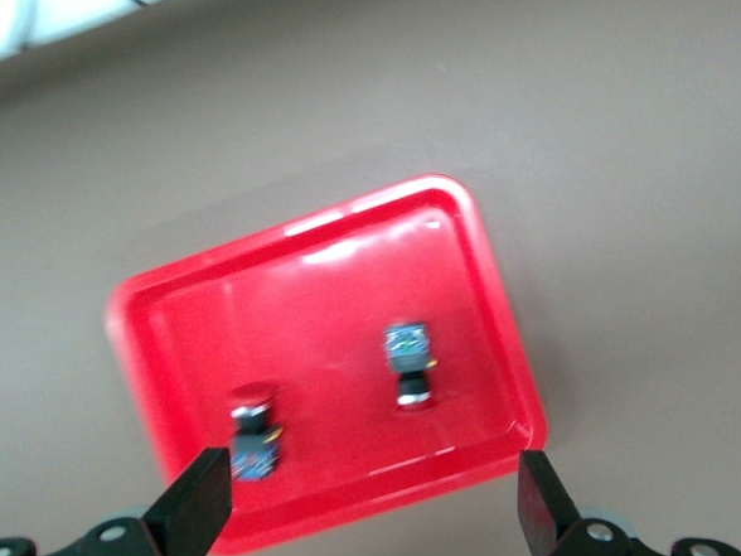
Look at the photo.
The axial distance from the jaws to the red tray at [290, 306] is 27.9 cm.
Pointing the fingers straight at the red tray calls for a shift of 9.5 cm left and 0.9 cm up.
